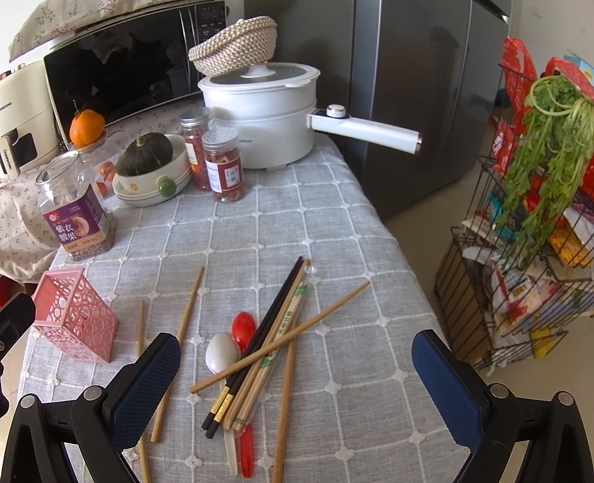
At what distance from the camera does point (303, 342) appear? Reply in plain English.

Roughly 292 mm from the viewpoint.

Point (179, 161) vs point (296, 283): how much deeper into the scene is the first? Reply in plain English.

Roughly 97 mm farther from the camera.

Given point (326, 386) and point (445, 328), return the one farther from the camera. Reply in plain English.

That's point (445, 328).

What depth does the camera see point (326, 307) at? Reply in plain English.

Depth: 324 mm.

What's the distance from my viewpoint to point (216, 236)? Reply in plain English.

Point (216, 236) sits about 410 mm away.

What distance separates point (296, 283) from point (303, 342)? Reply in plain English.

I get 78 mm.

